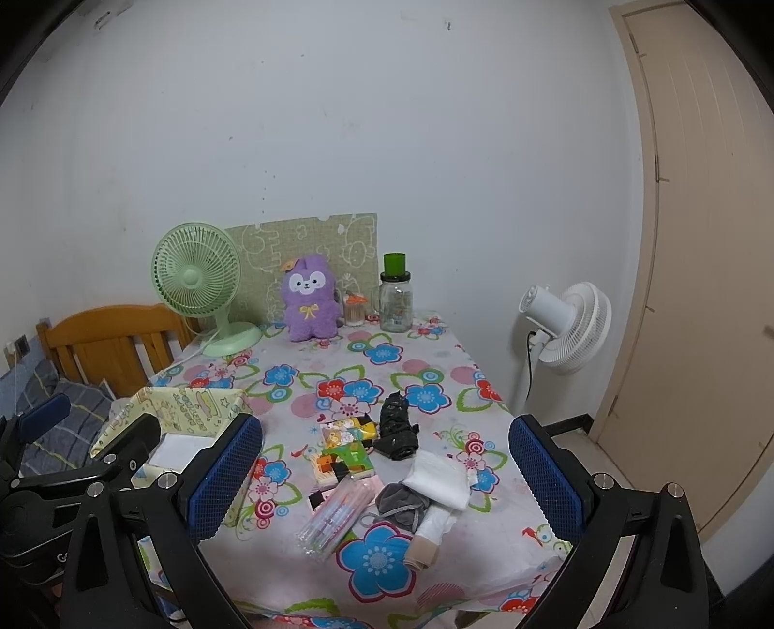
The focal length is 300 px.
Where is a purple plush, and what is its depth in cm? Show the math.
Pixel: (310, 300)
Endpoints: (283, 300), (334, 295)
Size in the image = √((334 - 283)² + (300 - 295)²) = 51 px
Physical size ≈ 12.7 cm
Depth = focal length · physical size / size in the image = 300 · 12.7 / 51 = 74.7 cm
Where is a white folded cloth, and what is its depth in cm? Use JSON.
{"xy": [438, 484], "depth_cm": 26.0}
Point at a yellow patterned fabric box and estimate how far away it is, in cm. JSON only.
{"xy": [189, 411], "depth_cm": 35.6}
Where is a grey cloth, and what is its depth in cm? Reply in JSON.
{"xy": [402, 503], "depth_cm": 27.1}
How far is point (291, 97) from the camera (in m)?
0.567
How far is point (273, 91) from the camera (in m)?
0.549
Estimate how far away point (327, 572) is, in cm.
22.0
